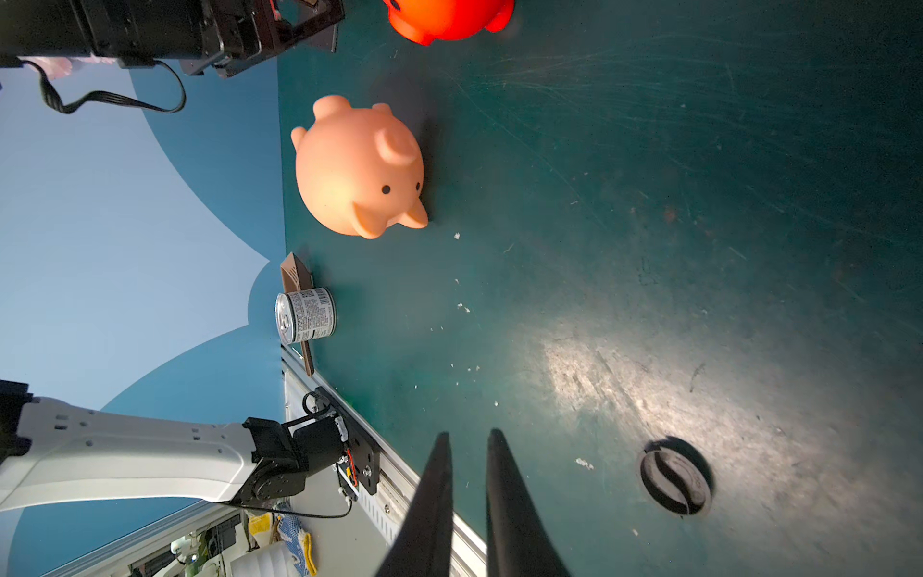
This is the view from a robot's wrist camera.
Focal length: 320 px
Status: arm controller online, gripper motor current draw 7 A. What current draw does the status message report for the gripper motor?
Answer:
7 A
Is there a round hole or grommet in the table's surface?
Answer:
Yes, there is a round one toward the lower right.
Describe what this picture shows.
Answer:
A gripper's dark fingers point over a worn green table holding a peach pig figure, part of an orange-red figure and a small can, with a white robot arm and a blue-and-white backdrop to the left.
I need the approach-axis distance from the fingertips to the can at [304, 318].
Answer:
12.9 in
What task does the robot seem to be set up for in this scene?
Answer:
It seems to be set up for handling objects on a tabletop, though nothing is being gripped.
